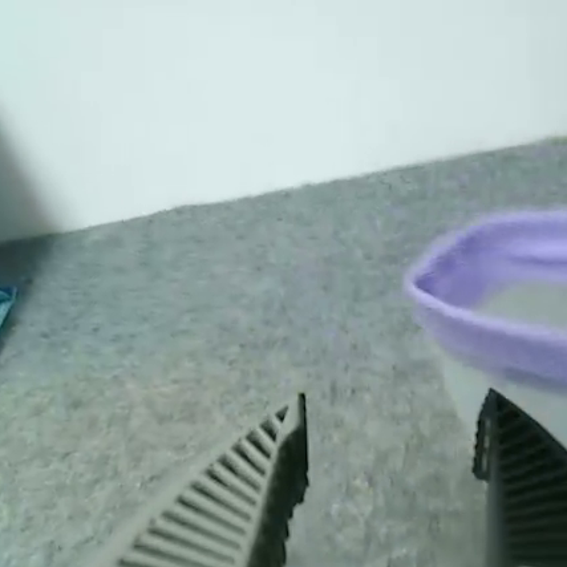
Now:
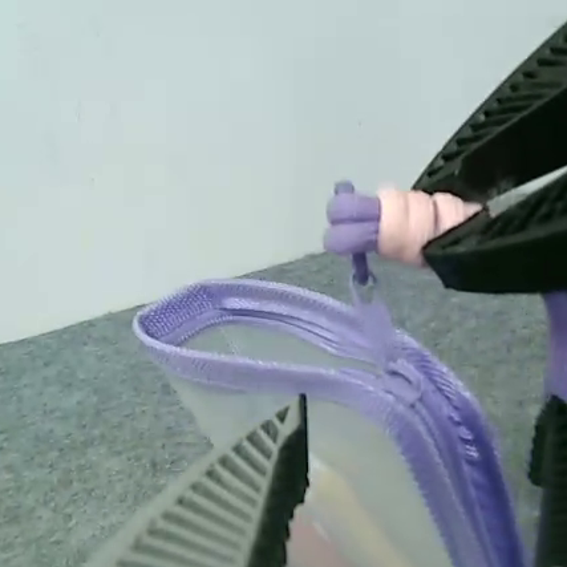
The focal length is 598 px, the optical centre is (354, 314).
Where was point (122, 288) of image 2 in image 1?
[325, 159]
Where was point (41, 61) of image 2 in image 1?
out of view
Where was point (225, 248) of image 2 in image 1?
[446, 122]
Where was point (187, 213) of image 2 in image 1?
[410, 73]
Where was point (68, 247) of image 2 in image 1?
[272, 106]
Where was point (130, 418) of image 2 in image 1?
[315, 324]
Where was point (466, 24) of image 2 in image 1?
out of view
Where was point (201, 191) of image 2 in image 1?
[430, 47]
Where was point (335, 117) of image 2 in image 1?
out of view
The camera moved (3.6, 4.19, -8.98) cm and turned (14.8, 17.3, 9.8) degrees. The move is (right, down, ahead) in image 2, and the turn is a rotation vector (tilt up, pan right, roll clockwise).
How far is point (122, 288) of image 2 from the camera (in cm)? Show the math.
Same point in image 1: (325, 159)
Lens distortion: small
With the camera's turn undone = (325, 159) rotated by (-14.8, -17.3, -9.8) degrees = (125, 336)
Shift in y = 336 - 288 = 48 px
Pixels from centre = 336 - 314 = 22 px
Depth = (focal length · move down - pixels from centre · move ahead) / shift = (598 · 4.19 - 22 · (-8.98)) / 48 = (2505.62 - (-197.56)) / 48 = 2703.18 / 48 = 56.3 cm
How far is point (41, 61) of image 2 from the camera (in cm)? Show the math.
Same point in image 1: out of view, so can't triangulate
Depth by eye ≈ 46.1 cm
